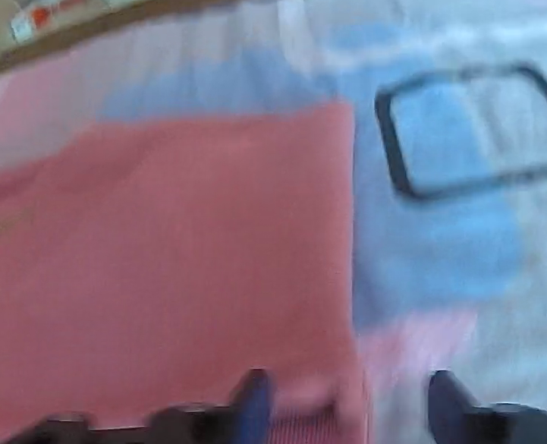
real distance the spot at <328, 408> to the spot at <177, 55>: 36.2 cm
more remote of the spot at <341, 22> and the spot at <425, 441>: The spot at <341, 22>
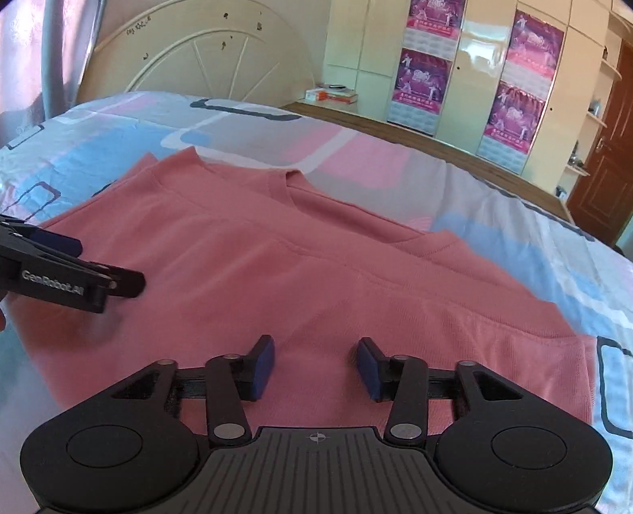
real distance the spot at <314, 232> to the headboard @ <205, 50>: 134.9 cm
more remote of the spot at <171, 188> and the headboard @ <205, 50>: The headboard @ <205, 50>
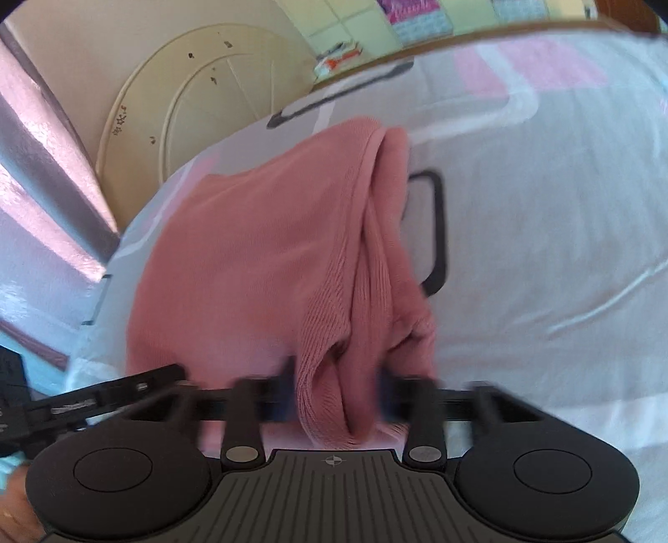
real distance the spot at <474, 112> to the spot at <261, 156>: 27.9 cm
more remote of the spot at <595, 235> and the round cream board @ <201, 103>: The round cream board @ <201, 103>
